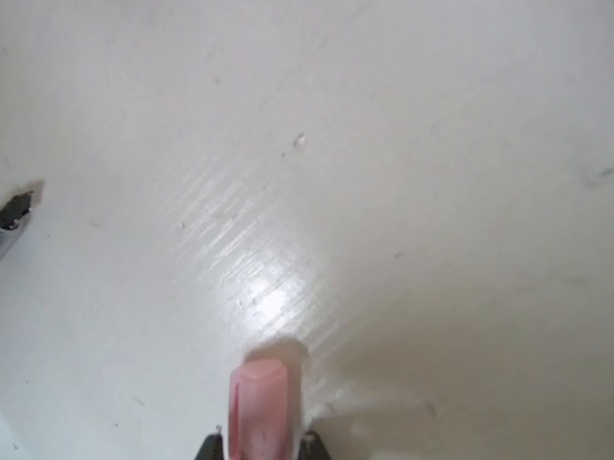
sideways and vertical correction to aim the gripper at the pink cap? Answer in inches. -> About 0.0 inches to the right and 0.9 inches up.
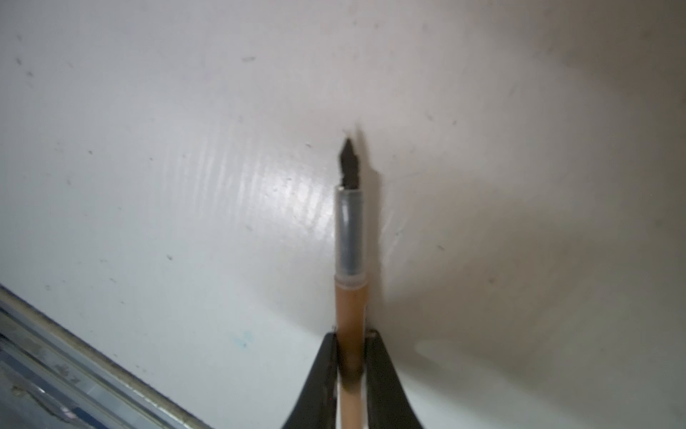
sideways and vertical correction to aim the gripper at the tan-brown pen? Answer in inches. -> About 0.0 inches to the right and 1.2 inches up.
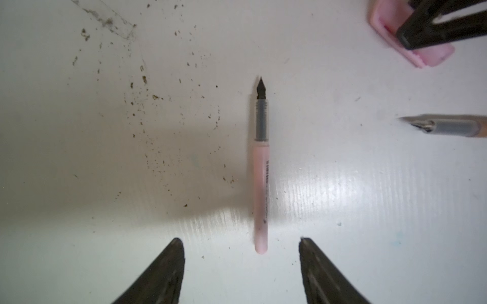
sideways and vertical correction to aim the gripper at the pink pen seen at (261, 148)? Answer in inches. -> About 0.6 inches to the right and 1.3 inches up.
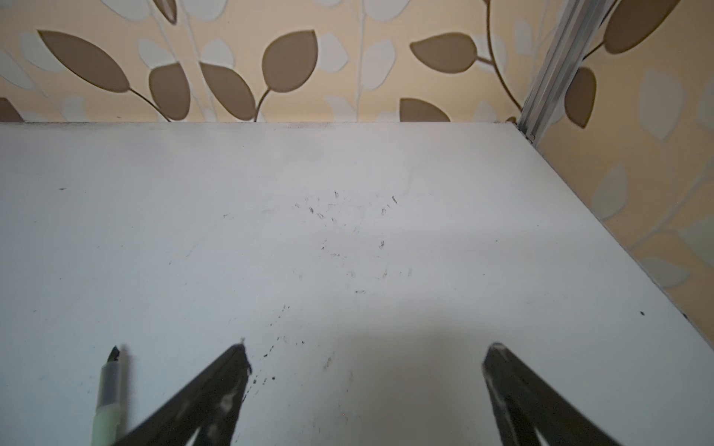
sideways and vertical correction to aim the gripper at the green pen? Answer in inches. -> About 6.1 inches to the left and 3.2 inches down.
